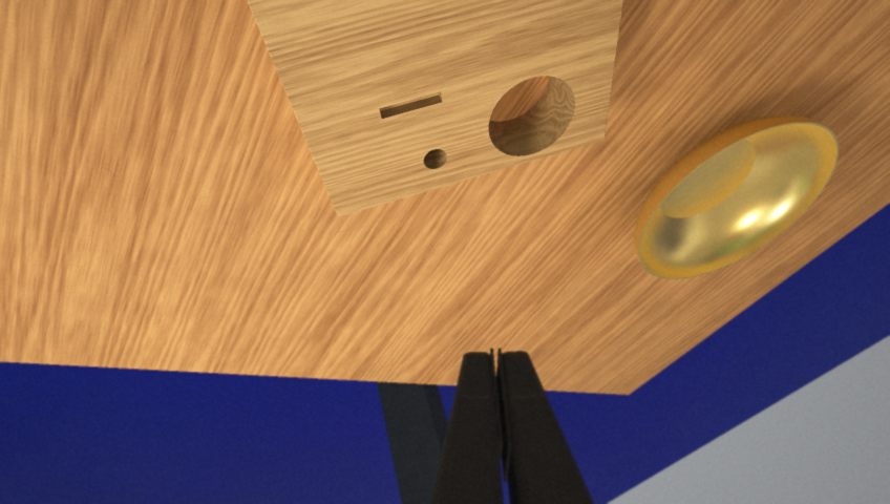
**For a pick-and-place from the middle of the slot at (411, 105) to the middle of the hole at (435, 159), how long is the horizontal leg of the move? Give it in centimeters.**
about 4.0 cm

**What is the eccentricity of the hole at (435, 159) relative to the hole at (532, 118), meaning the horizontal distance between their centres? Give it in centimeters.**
about 6.1 cm

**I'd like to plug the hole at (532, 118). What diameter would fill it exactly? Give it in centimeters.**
about 5.3 cm

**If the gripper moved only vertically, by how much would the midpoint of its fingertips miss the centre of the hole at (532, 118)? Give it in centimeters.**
about 10.7 cm

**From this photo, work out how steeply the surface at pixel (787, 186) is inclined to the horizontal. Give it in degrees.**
about 45 deg

